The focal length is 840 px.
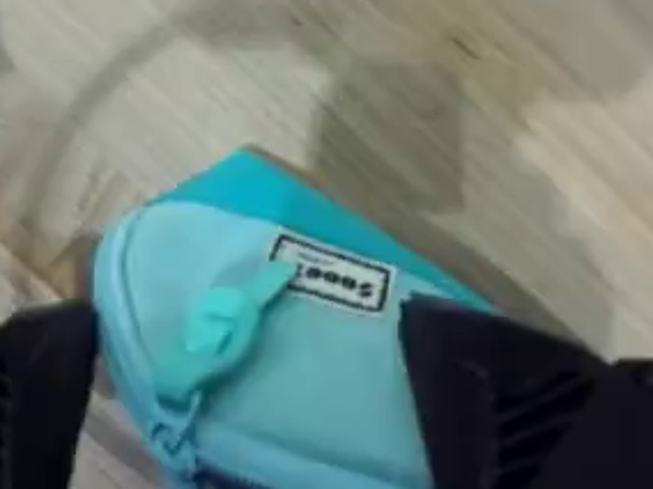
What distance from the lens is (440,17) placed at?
25.3 centimetres

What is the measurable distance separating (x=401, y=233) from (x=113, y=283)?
9.7 centimetres

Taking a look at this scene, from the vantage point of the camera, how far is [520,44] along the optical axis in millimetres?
255

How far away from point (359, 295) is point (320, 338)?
0.76 inches

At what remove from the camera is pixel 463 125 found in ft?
0.85

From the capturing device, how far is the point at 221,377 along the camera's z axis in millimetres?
184

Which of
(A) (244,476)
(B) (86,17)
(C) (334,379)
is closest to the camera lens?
(A) (244,476)

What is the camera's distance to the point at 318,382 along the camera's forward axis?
195 mm

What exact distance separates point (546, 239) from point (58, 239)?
154 millimetres

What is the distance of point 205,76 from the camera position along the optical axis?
10.09 inches

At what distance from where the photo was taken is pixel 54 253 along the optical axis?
26.7cm

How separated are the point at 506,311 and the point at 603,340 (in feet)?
0.10

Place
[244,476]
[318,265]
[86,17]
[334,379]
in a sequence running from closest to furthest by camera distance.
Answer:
[244,476], [334,379], [318,265], [86,17]

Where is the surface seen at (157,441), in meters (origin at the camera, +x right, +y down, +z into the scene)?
(-0.036, 0.042, 0.177)

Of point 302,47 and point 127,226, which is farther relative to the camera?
point 302,47

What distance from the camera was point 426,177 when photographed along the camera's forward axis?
0.861 feet

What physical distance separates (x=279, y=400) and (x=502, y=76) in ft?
0.41

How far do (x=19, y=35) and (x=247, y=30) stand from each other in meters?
0.07

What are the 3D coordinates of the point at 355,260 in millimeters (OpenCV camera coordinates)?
(7, 4, 229)

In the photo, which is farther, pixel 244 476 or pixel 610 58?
pixel 610 58

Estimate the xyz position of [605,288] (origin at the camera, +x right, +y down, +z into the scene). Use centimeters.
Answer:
(8.5, 1.4, 26.9)

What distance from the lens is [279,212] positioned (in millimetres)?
234

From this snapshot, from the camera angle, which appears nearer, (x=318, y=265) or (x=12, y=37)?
(x=318, y=265)
